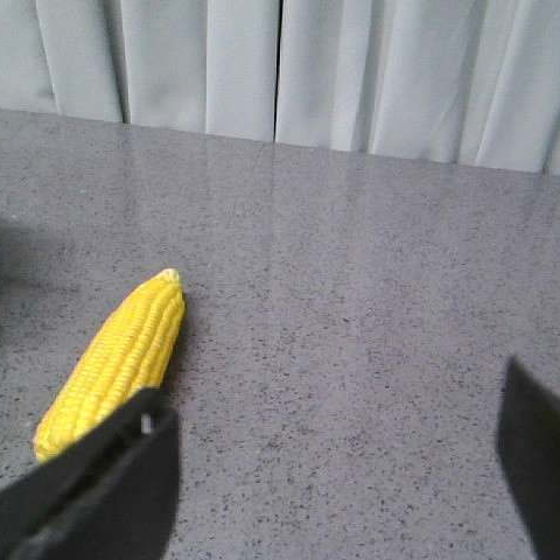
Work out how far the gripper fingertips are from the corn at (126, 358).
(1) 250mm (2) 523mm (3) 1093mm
(1)
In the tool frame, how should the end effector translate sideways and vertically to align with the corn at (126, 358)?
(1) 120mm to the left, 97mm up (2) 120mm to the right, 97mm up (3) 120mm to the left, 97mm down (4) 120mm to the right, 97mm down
(3)
